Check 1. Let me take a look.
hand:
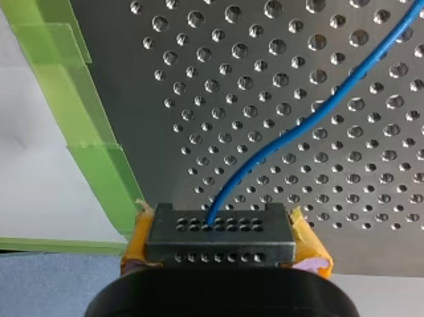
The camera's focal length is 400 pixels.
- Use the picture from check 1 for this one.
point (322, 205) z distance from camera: 293 millimetres
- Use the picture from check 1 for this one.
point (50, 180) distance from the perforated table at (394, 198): 269 millimetres
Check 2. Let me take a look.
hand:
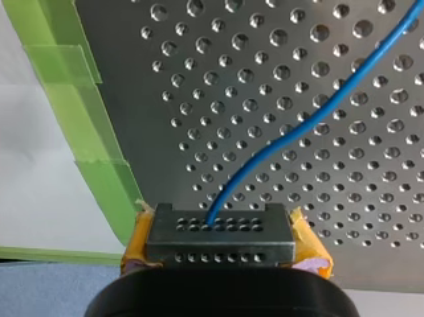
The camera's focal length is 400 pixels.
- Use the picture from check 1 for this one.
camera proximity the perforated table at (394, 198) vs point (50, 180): the perforated table at (394, 198)
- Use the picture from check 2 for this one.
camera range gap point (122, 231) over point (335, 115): 128 millimetres
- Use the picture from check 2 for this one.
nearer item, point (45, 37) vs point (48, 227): point (45, 37)
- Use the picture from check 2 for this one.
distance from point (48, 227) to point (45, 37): 214 millimetres
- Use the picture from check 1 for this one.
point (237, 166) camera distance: 282 millimetres
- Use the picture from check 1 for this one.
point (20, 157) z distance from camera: 324 millimetres
